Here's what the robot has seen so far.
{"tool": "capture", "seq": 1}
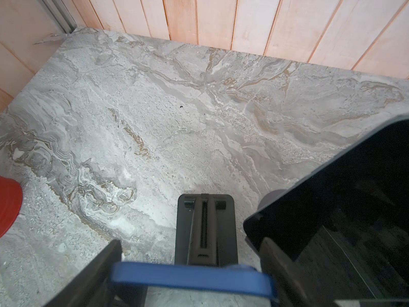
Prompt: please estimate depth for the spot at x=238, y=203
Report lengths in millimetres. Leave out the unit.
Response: 222

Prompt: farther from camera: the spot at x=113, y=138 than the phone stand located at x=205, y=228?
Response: yes

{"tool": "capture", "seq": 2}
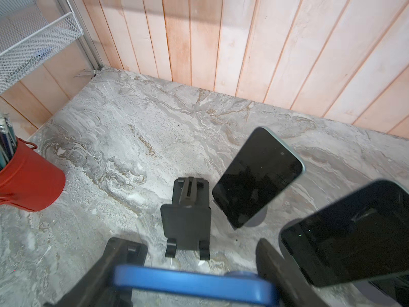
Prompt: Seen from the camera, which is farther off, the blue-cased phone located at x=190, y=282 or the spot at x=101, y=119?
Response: spot at x=101, y=119

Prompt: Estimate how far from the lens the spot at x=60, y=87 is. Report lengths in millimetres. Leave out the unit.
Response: 490

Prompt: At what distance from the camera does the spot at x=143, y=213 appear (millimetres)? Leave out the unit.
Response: 315

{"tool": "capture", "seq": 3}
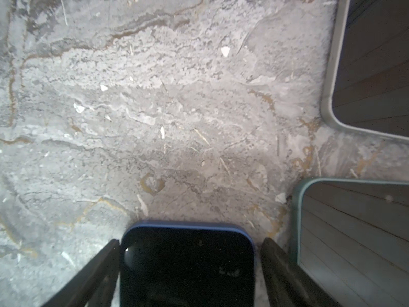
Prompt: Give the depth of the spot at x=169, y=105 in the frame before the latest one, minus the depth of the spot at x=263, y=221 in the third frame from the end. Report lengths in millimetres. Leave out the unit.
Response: 295

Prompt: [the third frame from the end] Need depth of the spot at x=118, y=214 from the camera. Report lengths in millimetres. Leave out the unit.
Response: 220

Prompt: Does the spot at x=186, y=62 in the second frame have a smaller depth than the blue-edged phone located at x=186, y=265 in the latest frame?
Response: no

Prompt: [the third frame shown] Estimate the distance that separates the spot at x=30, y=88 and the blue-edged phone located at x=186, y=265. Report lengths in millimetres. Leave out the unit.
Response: 137

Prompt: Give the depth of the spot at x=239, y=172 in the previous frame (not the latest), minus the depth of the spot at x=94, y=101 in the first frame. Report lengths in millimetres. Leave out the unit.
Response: -45

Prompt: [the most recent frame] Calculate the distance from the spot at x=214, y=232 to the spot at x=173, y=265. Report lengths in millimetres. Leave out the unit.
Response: 27

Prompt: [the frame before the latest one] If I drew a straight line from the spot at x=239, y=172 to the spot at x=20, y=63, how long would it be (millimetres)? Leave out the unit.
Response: 456

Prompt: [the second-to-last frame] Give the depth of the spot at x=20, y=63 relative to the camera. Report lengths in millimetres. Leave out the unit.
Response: 304

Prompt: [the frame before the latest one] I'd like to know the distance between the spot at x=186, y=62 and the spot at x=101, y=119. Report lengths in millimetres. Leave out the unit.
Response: 271

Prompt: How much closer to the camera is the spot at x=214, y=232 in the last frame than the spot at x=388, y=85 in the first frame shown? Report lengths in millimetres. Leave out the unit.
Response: 188

